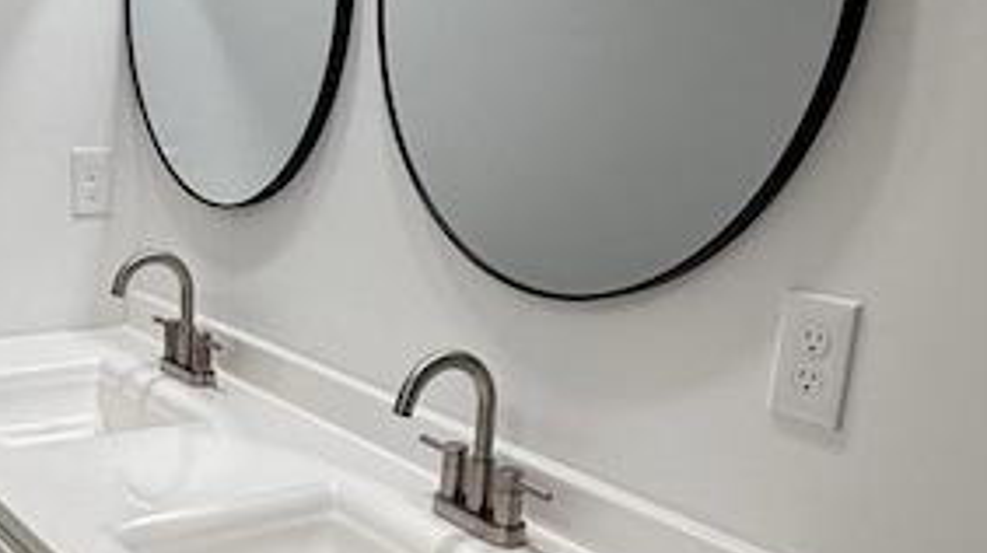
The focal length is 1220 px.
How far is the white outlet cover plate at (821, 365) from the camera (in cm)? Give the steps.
Edges: (823, 294), (800, 431)
Real size ≈ 13.3 cm
Size in the image = √((823 - 800)² + (431 - 294)²) = 139 px
Depth = focal length · real size / size in the image = 1220 · 13.3 / 139 = 116.7 cm
